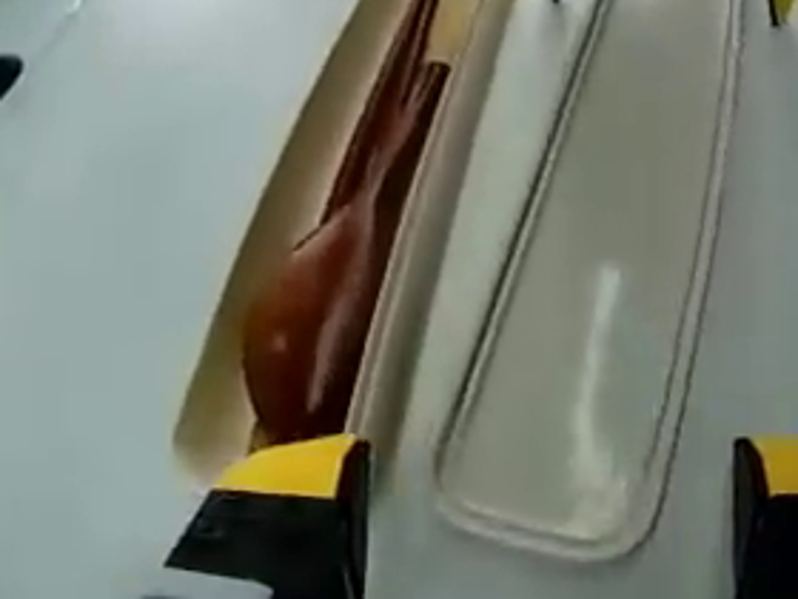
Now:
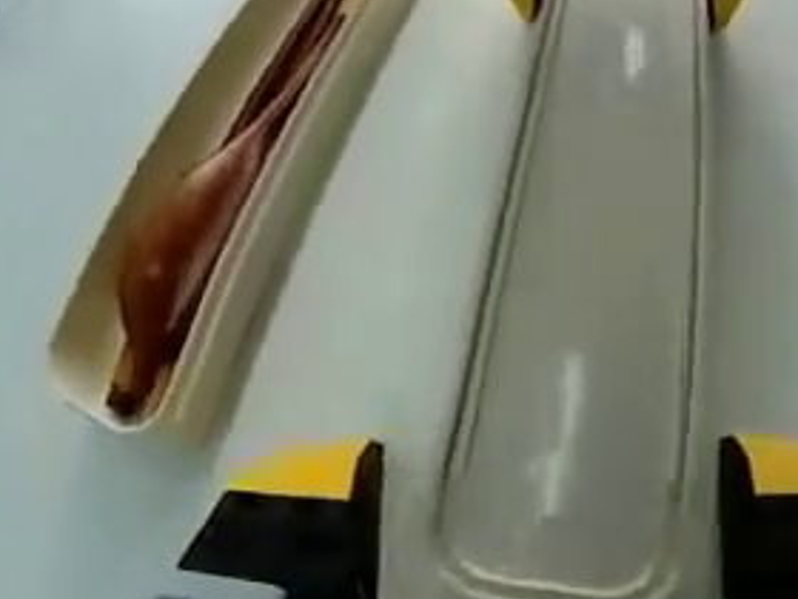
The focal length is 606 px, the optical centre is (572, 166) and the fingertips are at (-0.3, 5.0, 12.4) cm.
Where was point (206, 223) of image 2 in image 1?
[329, 295]
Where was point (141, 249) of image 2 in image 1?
[260, 323]
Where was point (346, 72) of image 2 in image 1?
[454, 129]
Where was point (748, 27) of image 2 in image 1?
out of view
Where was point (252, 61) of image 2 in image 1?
[341, 121]
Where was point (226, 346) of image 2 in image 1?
[380, 423]
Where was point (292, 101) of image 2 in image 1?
[403, 161]
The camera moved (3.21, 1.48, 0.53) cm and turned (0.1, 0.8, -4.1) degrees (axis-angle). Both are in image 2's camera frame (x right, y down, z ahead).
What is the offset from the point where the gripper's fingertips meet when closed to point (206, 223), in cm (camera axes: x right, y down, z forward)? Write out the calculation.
Same point in image 1: (329, 295)
Lens distortion: too large to triangulate
Depth by eye ≈ 14.7 cm
Right of the camera ≈ -10.2 cm
Down from the camera ≈ 1.6 cm
From the fingertips = (right, down, depth) - fingertips = (-10.2, 1.6, 14.7) - (-0.3, 5.0, 12.4) = (-9.9, -3.4, 2.3) cm
If I closed now, would that point be between the fingertips? no
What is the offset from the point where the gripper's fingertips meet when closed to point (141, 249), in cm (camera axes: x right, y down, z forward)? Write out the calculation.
Same point in image 1: (260, 323)
Lens distortion: too large to triangulate
Depth by eye ≈ 13.7 cm
Right of the camera ≈ -12.1 cm
Down from the camera ≈ 2.3 cm
From the fingertips = (right, down, depth) - fingertips = (-12.1, 2.3, 13.7) - (-0.3, 5.0, 12.4) = (-11.8, -2.7, 1.3) cm
If I closed now, would that point be between the fingertips? no
